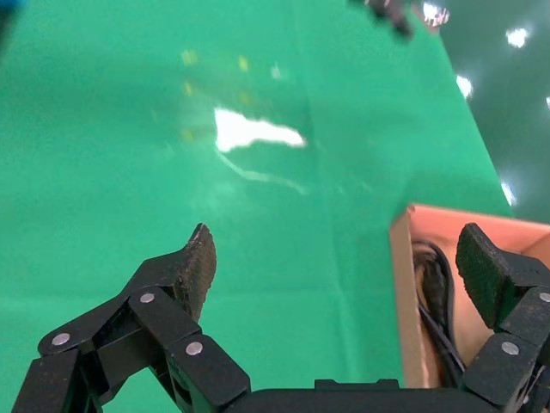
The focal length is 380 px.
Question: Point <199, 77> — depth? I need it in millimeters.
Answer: Approximately 448 mm.

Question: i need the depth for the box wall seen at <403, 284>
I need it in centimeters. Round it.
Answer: 34 cm from the camera.

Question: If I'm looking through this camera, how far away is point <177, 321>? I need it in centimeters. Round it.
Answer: Roughly 9 cm.

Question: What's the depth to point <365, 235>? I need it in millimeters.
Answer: Point <365, 235> sits about 385 mm away.

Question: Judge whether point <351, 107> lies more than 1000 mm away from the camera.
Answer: nope

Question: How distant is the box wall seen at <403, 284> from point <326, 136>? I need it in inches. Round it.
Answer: That's roughly 8 in.

